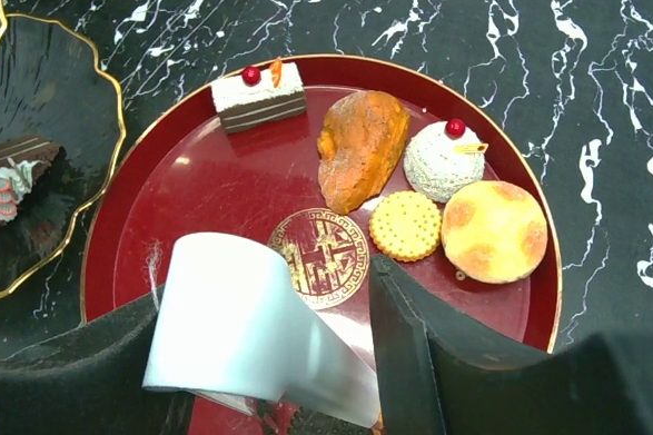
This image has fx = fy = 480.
> Would the test x < width / 2 evaluate to true for the red tray seen at (204, 180)?
yes
> Measuring the gap starting at the cookie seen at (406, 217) and ending at the gripper, which direction would the ruler point, from the camera's view, right or left?
left
